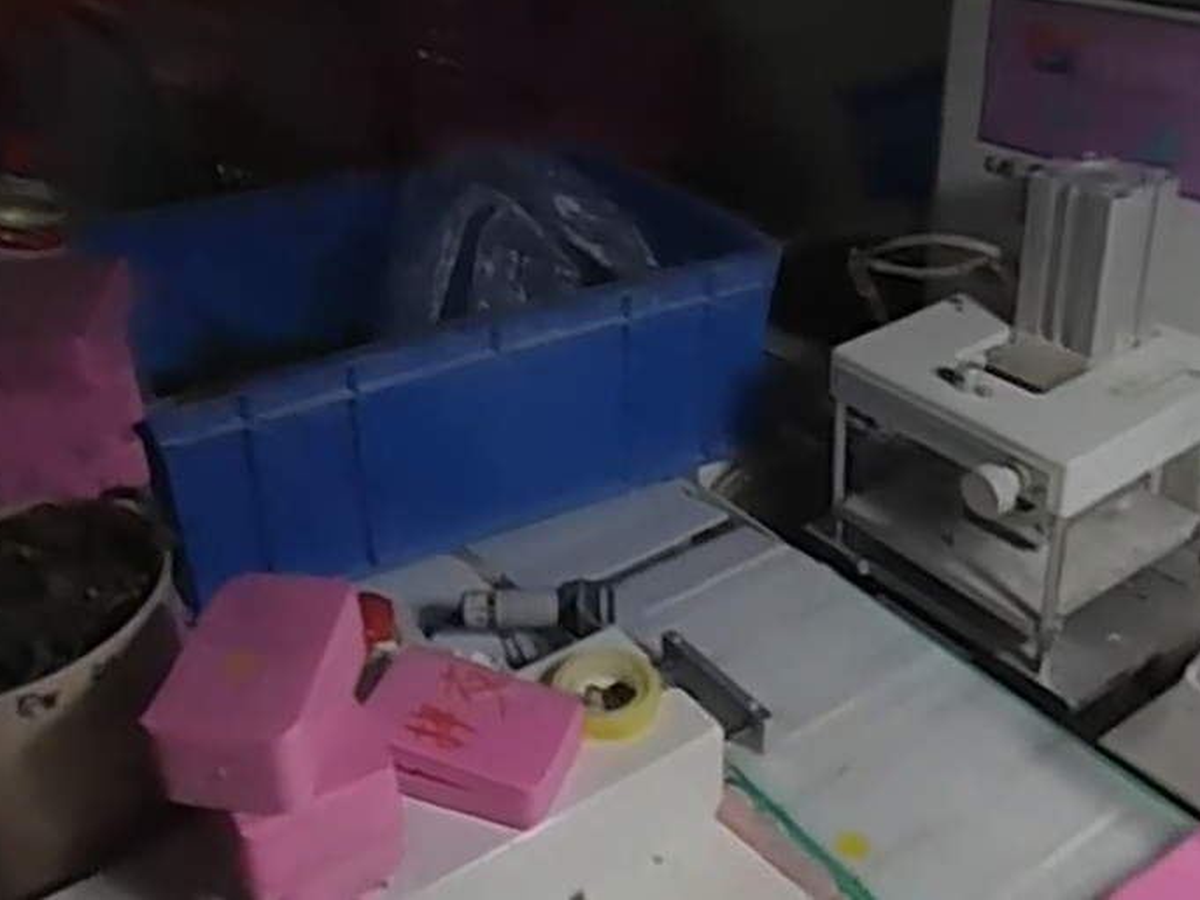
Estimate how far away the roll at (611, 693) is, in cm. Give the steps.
Opposite edges: (546, 683), (663, 683)
Actual size ≈ 4.5 cm
Apparent size = 663 - 546 = 117 px
Focal length ≈ 1230 px
Distance = focal length · actual size / apparent size = 1230 · 4.5 / 117 = 47.3 cm
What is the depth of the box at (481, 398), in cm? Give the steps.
Opposite edges: (136, 368), (779, 259)
Actual size ≈ 36.0 cm
Apparent size = √((779 - 136)² + (368 - 259)²) = 652 px
Distance = focal length · actual size / apparent size = 1230 · 36.0 / 652 = 67.9 cm
